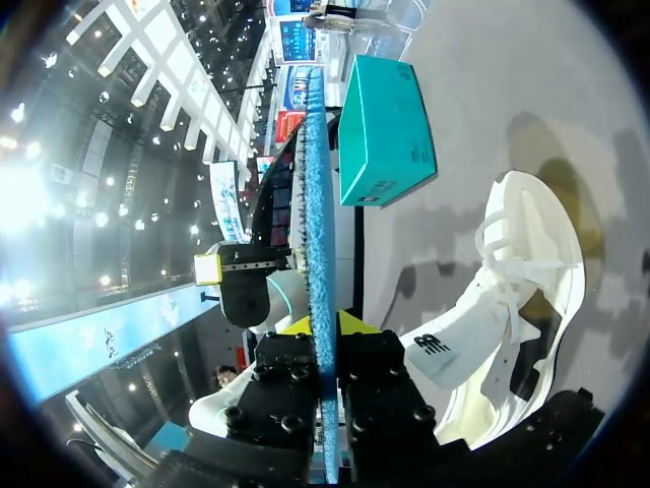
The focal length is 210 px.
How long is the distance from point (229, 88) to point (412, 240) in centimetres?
822.8

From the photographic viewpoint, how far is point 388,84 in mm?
361

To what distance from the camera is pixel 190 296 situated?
202.05 inches

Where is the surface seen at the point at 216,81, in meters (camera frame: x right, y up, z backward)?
(-3.865, 5.201, -5.246)

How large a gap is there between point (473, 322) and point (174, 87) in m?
6.66

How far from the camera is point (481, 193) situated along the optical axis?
24.1cm

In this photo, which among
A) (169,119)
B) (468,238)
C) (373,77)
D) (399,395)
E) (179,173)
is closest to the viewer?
(399,395)

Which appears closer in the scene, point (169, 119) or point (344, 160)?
point (344, 160)

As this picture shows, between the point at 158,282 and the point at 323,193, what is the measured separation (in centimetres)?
608.7

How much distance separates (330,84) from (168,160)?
16.619 ft

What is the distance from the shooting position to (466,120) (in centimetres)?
24.8

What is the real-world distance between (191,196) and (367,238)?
626.1cm

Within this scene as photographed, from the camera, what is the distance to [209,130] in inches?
218.41

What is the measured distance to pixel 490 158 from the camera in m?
0.21

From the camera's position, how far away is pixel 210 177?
583.3 cm

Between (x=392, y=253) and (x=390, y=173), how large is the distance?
29.1 centimetres

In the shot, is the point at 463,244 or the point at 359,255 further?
the point at 359,255

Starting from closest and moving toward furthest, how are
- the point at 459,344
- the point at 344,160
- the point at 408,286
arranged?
the point at 459,344 → the point at 408,286 → the point at 344,160

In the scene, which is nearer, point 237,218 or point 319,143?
point 319,143

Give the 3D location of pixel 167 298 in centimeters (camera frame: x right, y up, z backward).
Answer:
(-419.8, -165.9, -421.2)

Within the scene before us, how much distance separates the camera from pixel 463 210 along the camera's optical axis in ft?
0.94

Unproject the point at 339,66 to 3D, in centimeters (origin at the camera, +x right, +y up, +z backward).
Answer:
(26.4, 449.6, -451.5)

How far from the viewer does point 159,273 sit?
4203 millimetres
